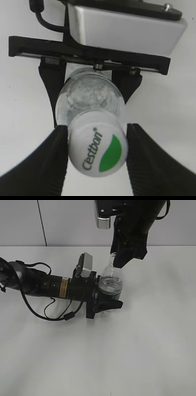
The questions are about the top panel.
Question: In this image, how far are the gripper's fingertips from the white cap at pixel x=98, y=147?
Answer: 2.3 centimetres

